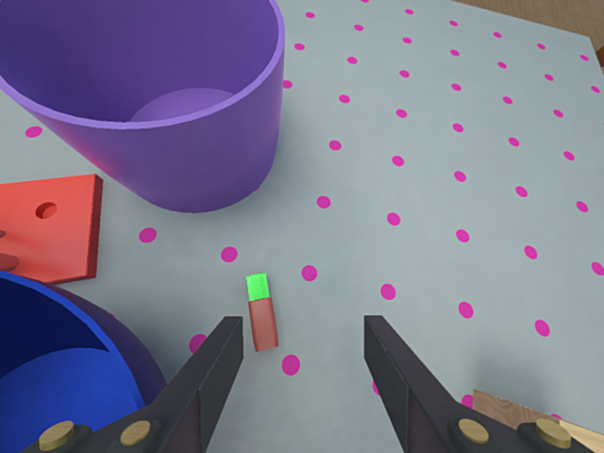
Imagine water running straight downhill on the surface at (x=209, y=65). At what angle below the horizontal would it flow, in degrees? 85°.
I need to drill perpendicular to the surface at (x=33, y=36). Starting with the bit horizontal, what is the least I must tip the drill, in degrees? 0°.
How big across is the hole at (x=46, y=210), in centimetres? 1 centimeter.
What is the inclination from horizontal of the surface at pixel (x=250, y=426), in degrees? 0°.
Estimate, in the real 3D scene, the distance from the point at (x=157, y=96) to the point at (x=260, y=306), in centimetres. 18 centimeters.
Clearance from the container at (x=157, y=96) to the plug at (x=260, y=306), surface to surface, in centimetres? 5 centimeters.
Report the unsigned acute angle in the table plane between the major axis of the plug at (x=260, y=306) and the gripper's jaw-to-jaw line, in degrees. 78°.
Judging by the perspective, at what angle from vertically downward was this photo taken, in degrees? 22°.
